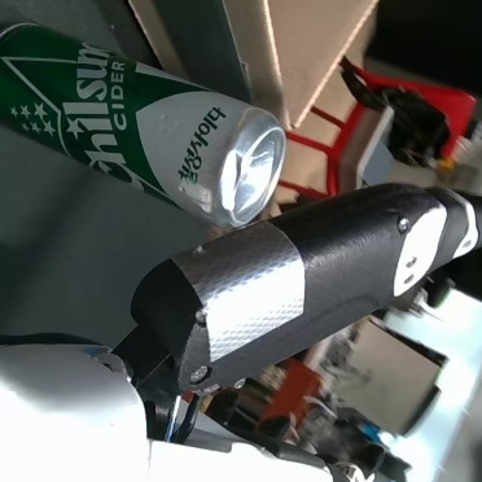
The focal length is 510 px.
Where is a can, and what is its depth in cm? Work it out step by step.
Location: (139, 135)
Endpoints: (109, 174), (150, 68)
Size in pixels = sqrt((150 - 109)**2 + (174 - 68)**2) = 114 px
Actual size ~ 4.8 cm
Depth = focal length * actual size / size in pixels = 510 * 4.8 / 114 = 21.5 cm
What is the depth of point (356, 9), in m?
0.36
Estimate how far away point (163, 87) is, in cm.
20.3
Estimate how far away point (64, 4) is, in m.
0.25
